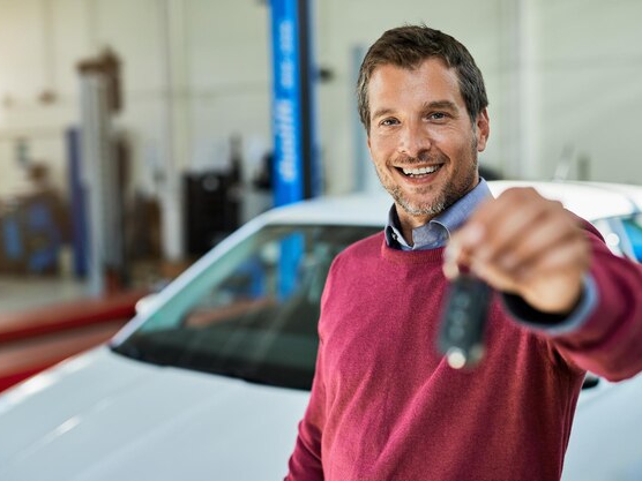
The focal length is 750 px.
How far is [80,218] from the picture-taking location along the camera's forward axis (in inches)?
372

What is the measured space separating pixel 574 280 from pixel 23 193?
10.0m

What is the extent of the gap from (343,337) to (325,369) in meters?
0.11

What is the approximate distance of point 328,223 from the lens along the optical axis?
103 inches

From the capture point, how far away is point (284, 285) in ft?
9.39

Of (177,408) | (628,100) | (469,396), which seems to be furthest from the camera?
(628,100)

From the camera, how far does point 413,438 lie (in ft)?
3.70

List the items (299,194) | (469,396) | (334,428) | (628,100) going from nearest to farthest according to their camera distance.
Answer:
(469,396) < (334,428) < (299,194) < (628,100)

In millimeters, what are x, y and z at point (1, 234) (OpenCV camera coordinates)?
(-4047, -73, 9588)

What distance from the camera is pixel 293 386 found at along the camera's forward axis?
2.19m

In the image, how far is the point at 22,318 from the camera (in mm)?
4690

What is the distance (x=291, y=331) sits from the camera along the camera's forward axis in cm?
253

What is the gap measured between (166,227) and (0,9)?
3.71 metres

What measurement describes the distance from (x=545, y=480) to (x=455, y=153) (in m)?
0.50

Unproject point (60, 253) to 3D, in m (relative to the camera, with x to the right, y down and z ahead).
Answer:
(-3.32, 0.16, 9.64)

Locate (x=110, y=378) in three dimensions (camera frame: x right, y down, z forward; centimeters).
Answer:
(-66, 44, 238)

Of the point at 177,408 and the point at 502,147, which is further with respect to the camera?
the point at 502,147

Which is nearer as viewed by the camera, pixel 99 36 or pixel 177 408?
pixel 177 408

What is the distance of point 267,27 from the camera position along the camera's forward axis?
32.9 feet

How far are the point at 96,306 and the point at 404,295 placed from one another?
13.8 ft

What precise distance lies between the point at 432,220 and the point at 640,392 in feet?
4.43

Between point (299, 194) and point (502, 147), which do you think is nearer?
point (299, 194)

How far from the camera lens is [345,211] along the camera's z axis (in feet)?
8.71
